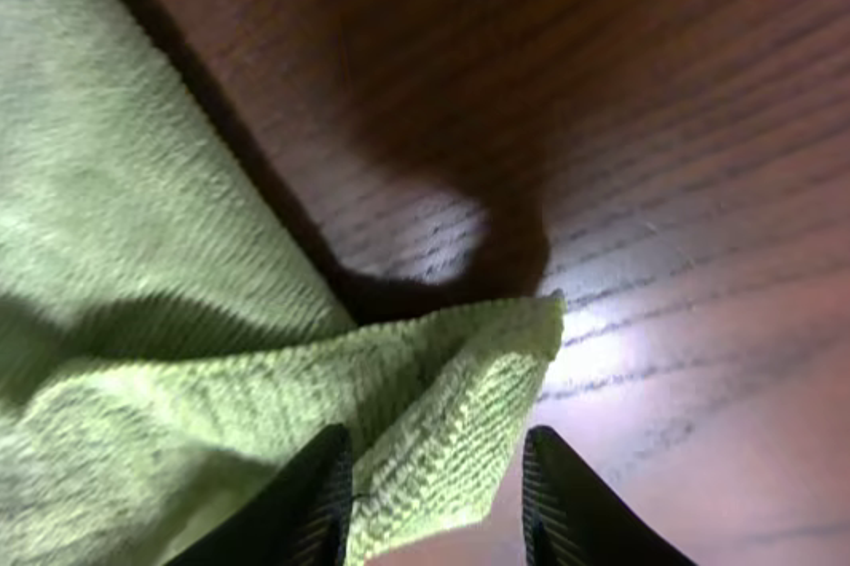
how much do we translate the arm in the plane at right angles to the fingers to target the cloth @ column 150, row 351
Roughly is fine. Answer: Move 6 centimetres left and 1 centimetre up.
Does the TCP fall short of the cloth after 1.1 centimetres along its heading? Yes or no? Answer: yes
